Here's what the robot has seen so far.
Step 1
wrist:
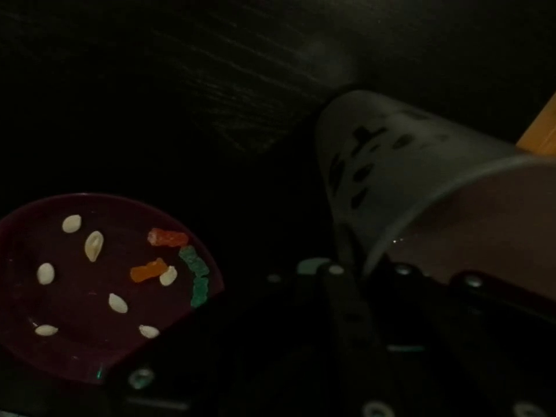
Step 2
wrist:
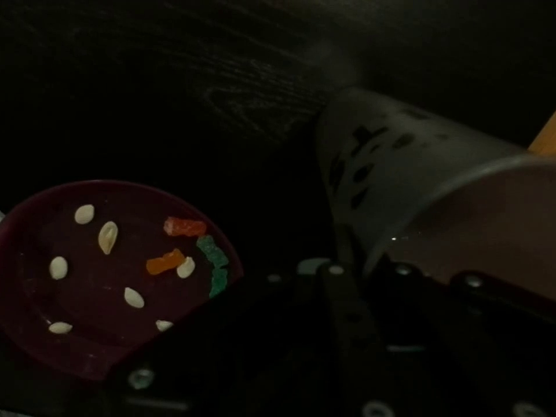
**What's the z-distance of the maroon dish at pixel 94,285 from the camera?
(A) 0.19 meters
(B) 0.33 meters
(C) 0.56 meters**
(B)

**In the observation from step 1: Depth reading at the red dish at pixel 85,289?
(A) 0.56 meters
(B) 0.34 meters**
(B)

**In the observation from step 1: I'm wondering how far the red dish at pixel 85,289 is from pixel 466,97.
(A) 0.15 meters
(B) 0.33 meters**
(B)

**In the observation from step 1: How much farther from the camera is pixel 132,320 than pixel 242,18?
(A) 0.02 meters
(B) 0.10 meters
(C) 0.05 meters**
(B)

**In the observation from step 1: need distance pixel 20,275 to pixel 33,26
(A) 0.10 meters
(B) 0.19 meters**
(B)

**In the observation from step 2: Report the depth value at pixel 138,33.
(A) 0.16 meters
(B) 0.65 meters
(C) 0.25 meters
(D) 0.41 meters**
(C)

